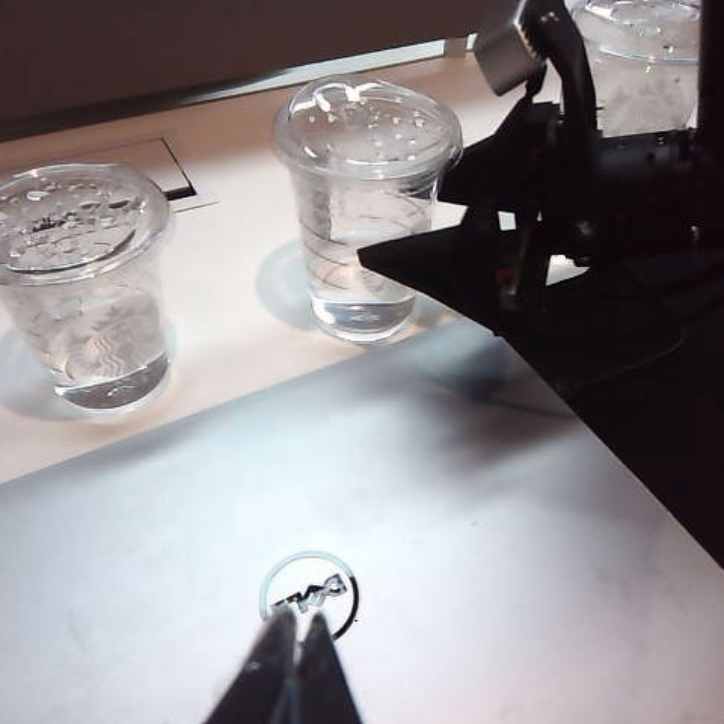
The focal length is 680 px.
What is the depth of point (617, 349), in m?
0.407
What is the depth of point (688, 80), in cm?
40.2
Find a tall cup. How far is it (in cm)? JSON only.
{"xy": [365, 144], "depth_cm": 32.8}
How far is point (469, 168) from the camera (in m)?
0.381
